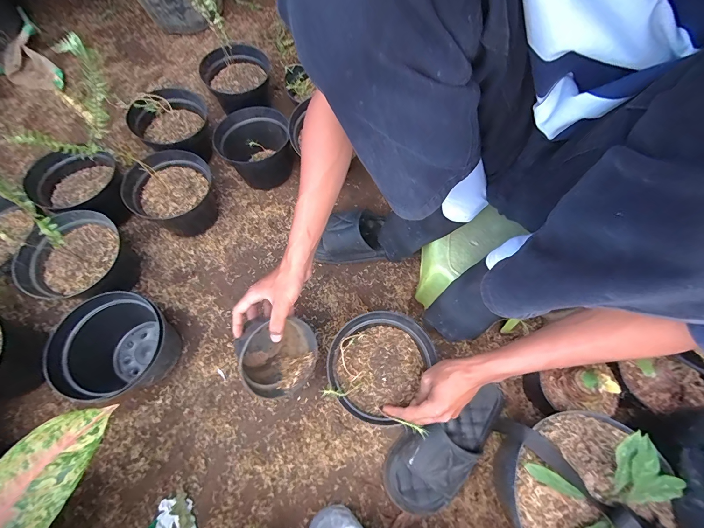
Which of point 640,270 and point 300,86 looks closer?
point 640,270

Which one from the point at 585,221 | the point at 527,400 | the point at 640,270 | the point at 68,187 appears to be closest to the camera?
the point at 640,270

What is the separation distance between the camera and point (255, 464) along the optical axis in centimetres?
54.9

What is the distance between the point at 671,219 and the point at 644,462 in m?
0.40

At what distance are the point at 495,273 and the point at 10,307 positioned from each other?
934mm

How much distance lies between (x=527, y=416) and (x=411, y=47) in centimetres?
61.7

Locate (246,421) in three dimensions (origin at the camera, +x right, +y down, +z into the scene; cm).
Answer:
(-19.5, 29.2, 57.7)

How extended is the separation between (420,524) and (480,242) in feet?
1.61

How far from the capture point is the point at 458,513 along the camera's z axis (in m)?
0.53

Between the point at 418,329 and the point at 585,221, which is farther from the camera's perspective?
the point at 418,329

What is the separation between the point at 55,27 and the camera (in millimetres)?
983

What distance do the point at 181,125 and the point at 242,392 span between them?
2.049 ft

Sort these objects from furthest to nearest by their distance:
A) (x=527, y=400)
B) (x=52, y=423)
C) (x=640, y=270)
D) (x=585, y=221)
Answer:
(x=527, y=400)
(x=52, y=423)
(x=585, y=221)
(x=640, y=270)

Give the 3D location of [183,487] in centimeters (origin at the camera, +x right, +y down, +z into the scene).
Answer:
(-29.0, 38.4, 53.5)

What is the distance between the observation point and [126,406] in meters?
0.59

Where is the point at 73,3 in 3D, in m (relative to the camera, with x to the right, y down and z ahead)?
(-0.925, -0.866, 1.034)

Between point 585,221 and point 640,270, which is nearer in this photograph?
point 640,270

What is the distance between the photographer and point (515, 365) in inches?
15.74

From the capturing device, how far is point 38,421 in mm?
575

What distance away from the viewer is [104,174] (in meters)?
0.69

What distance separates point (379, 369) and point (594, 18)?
18.44 inches

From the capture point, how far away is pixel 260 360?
1.829 feet

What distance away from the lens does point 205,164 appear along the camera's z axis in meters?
0.69
